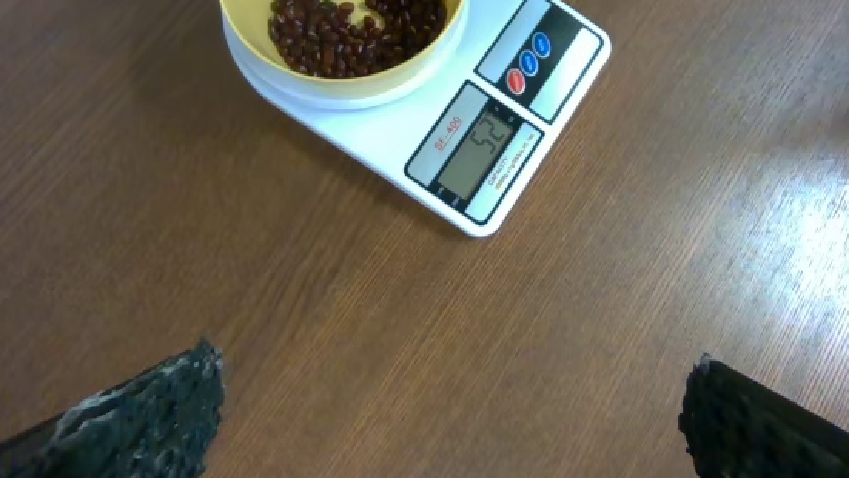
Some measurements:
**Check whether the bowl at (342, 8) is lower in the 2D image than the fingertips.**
No.

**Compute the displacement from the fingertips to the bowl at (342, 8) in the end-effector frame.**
Approximately 6.6 centimeters left, 4.9 centimeters up and 22.5 centimeters forward.

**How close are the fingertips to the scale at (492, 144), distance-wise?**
About 20.7 centimeters.

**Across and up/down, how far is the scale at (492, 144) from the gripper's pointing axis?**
To center the scale at (492, 144) on the tool axis, the gripper moves 1.8 centimeters right and 2.3 centimeters down.

